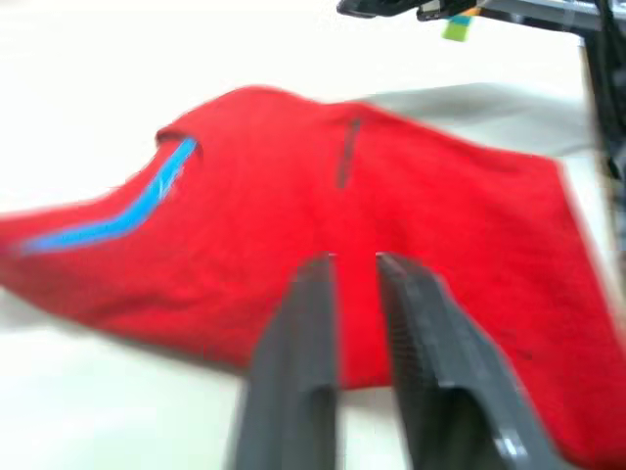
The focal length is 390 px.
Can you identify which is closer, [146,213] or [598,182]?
[146,213]

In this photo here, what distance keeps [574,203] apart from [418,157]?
0.315 feet

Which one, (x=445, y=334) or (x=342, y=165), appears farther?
(x=342, y=165)

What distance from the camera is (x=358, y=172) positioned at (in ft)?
0.677

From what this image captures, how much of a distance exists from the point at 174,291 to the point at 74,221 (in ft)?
0.208

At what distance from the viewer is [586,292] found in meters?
0.154

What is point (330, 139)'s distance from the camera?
0.231m

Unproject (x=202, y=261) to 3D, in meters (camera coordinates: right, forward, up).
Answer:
(-0.043, 0.152, -0.011)

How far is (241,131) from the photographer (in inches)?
9.10

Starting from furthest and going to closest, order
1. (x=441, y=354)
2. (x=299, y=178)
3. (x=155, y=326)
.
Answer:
(x=299, y=178) > (x=155, y=326) > (x=441, y=354)

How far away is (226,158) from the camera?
209 millimetres

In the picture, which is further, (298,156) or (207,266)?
(298,156)

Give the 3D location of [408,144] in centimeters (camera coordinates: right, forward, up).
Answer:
(5.8, 23.3, 5.4)

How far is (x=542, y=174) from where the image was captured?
227mm

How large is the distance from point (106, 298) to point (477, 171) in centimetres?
19.2

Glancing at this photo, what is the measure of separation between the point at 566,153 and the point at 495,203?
5.03 inches

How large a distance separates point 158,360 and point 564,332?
0.476 feet

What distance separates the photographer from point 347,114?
0.838 ft

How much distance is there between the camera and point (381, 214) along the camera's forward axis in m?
0.180

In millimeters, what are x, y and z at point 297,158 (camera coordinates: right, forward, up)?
(-8, 215, 42)

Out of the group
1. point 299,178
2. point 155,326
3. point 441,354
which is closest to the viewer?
point 441,354

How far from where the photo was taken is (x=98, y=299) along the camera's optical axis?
0.446 ft
